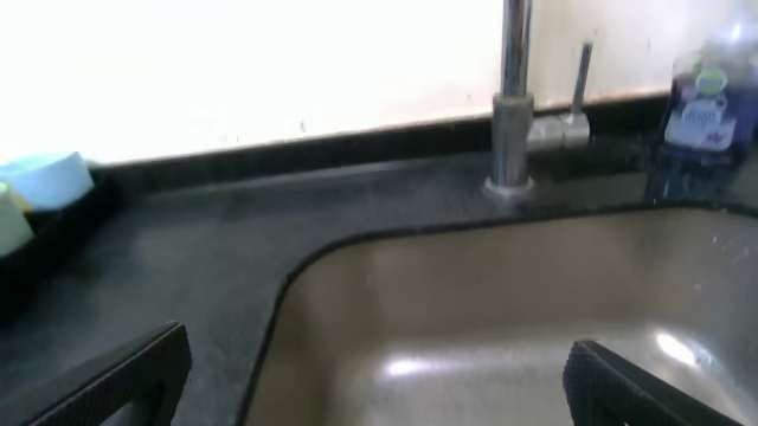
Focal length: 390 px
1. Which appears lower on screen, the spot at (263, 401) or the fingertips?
the spot at (263, 401)
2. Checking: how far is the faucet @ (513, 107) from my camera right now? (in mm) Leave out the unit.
360
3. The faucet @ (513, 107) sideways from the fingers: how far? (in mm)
right 120
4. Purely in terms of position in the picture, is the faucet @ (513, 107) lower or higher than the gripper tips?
higher
